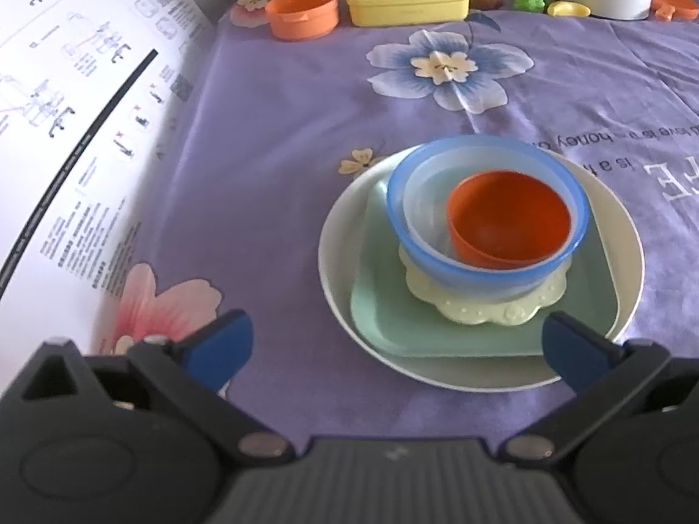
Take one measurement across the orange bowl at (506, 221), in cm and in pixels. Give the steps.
True size: about 6.7 cm
Opposite edges: (446, 219), (571, 219)
Size in pixels = 571 - 446 = 125 px
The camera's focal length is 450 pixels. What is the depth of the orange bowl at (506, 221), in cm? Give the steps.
Depth = focal length * true size / size in pixels = 450 * 6.7 / 125 = 24.1 cm
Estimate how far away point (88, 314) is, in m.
0.270
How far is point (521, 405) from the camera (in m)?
0.201
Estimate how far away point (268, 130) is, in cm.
38.4
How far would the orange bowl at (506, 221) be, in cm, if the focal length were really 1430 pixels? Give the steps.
Depth = focal length * true size / size in pixels = 1430 * 6.7 / 125 = 76.6 cm
